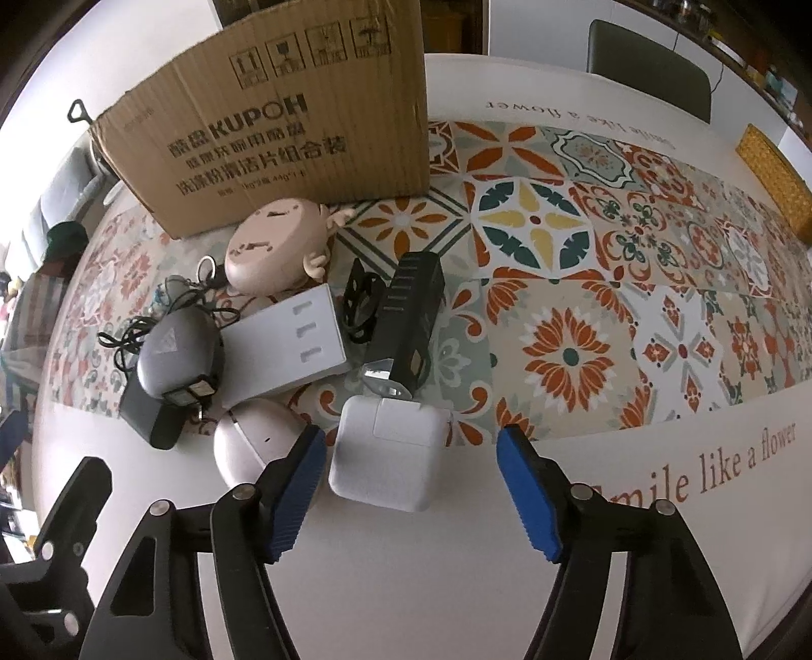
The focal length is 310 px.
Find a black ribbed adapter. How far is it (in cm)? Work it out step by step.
Pixel: (411, 316)
Opposite edges: (375, 318), (433, 329)
Size in pixels = √((433 - 375)² + (329 - 318)²) = 59 px
Physical size ≈ 2.8 cm
Depth = focal length · physical size / size in pixels = 310 · 2.8 / 59 = 14.7 cm
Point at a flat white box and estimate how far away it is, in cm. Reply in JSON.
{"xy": [287, 350], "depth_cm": 15.0}
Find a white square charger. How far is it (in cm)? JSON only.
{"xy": [387, 460], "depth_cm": 11.6}
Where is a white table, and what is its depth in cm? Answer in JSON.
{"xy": [432, 584], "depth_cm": 11.9}
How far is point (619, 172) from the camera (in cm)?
21.1
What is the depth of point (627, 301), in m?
0.163
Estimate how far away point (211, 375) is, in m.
0.126
